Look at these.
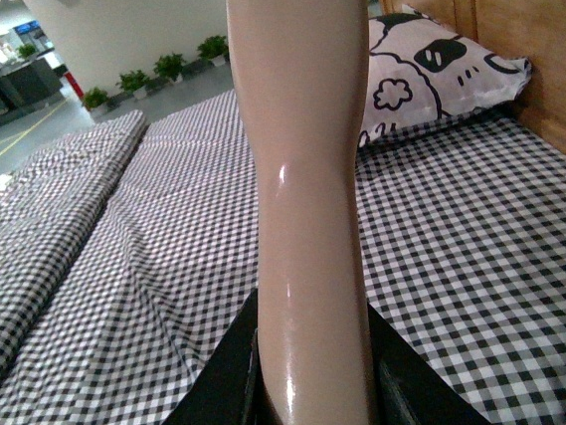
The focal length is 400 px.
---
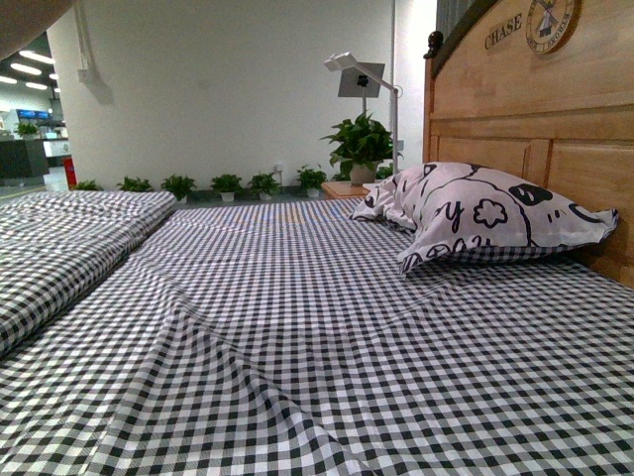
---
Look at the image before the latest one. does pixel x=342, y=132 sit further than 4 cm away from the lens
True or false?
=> true
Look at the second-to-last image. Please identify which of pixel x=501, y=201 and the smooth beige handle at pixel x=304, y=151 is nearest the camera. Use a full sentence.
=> Between the smooth beige handle at pixel x=304, y=151 and pixel x=501, y=201, the nearer to the camera turns out to be the smooth beige handle at pixel x=304, y=151.
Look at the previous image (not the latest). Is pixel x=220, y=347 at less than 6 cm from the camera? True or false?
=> false
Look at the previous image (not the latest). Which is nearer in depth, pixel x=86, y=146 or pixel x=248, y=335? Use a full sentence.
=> Of pixel x=86, y=146 and pixel x=248, y=335, the camera is closer to pixel x=248, y=335.
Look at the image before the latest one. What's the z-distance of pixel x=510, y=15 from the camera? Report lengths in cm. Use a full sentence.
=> Pixel x=510, y=15 appears at a camera distance of 68.9 cm.
